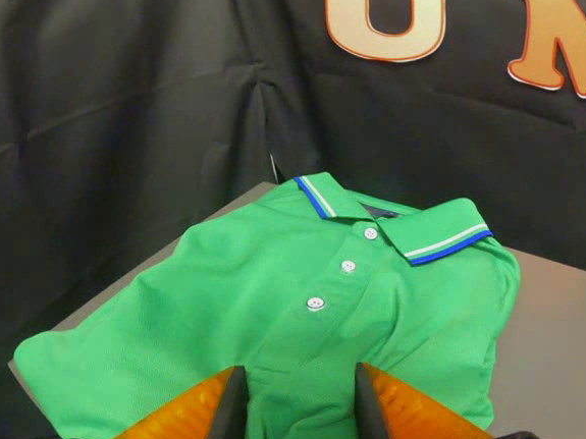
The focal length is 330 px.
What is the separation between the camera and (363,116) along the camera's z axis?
84.9 centimetres

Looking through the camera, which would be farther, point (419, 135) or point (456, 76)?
point (419, 135)

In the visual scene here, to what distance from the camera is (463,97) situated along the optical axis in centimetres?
65.1

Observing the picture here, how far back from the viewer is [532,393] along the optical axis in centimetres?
14.4

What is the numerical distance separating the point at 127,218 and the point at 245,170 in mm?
397

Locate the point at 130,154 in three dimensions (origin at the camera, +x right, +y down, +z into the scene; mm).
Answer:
(-380, -183, 710)

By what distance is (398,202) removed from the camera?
93.8 cm

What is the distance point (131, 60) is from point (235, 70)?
0.315m

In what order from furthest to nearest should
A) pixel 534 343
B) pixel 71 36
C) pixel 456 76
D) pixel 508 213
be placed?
pixel 508 213
pixel 456 76
pixel 71 36
pixel 534 343

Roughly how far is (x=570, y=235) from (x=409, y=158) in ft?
1.631

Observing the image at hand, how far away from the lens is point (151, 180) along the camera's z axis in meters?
0.776

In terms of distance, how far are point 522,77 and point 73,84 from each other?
948 millimetres

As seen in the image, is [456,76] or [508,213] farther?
[508,213]

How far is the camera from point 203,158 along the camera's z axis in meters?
0.876

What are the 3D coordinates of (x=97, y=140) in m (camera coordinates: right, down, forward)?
(-0.430, -0.210, 0.630)

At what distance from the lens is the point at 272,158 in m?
1.060

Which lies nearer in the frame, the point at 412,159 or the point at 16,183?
the point at 16,183

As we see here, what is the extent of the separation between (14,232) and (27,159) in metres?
0.179

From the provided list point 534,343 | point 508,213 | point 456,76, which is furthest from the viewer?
point 508,213

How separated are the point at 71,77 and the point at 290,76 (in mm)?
594

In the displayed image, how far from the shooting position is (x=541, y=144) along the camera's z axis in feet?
1.913

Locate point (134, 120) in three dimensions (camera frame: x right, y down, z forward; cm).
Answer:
(-36.8, -27.1, 68.7)

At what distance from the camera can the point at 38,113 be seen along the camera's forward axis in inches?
19.62
